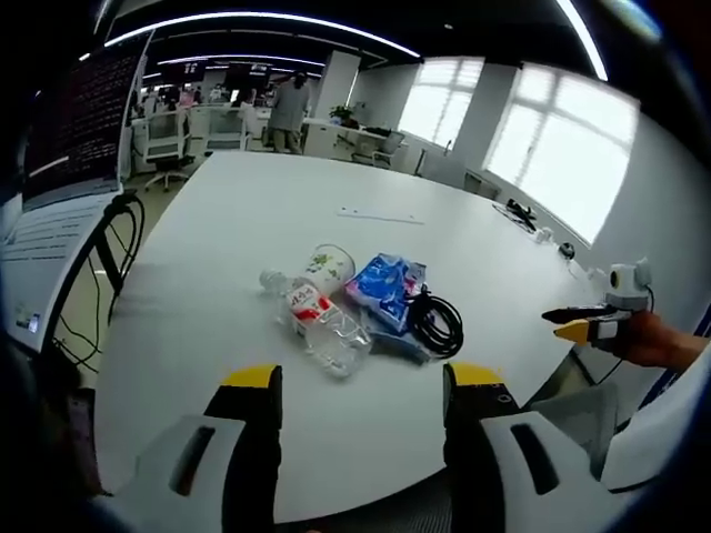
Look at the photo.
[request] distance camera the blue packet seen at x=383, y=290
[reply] about 37 cm
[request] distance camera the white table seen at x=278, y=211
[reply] about 53 cm
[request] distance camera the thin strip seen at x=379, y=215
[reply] about 66 cm
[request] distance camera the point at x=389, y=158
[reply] about 321 cm
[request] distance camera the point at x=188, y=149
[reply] about 189 cm
